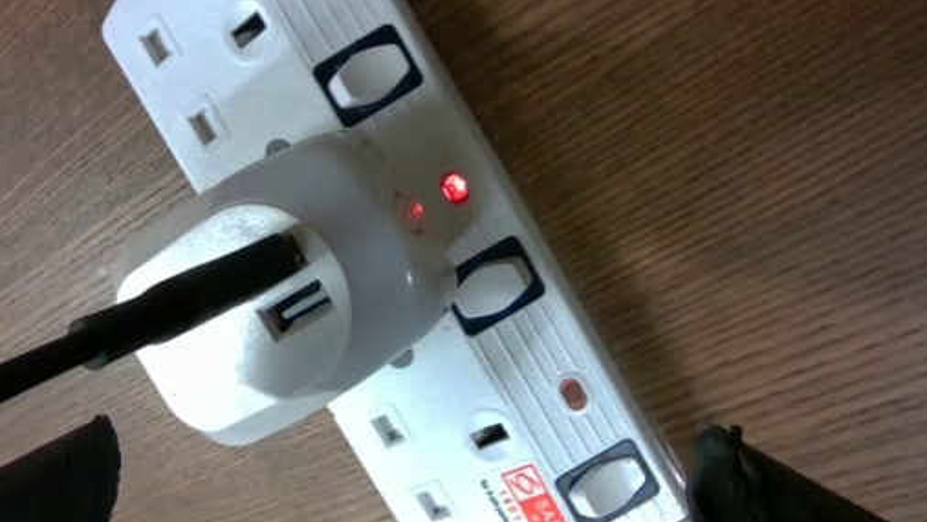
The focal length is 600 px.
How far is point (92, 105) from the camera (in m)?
0.181
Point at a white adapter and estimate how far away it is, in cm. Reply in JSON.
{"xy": [253, 369], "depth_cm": 11.2}
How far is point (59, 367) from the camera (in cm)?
7.2
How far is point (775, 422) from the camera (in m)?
0.143
